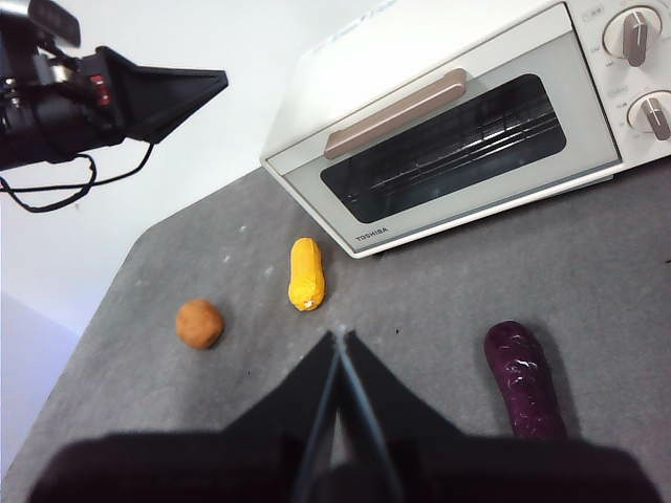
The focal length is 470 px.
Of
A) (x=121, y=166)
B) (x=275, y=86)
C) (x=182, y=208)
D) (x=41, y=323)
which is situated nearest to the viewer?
(x=275, y=86)

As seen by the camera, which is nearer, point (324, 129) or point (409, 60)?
point (409, 60)

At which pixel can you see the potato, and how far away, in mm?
(199, 324), 655 mm

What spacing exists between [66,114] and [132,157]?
715 millimetres

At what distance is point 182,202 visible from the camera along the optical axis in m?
1.11

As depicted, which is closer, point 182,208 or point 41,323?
point 182,208

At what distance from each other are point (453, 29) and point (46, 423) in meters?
0.89

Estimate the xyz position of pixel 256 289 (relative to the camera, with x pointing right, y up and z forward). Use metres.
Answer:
(-0.130, -0.059, 0.702)

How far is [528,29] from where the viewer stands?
1.122ft

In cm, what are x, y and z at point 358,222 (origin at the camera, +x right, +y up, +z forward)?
(1.6, 3.0, 52.4)

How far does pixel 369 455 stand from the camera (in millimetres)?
88

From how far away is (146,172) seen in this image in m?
1.05

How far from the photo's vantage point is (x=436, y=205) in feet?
1.60

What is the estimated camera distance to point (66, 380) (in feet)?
2.90

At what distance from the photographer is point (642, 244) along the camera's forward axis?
0.40 metres

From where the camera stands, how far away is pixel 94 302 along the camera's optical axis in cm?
141.1

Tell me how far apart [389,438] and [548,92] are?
1.225 feet

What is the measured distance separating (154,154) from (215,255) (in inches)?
12.67
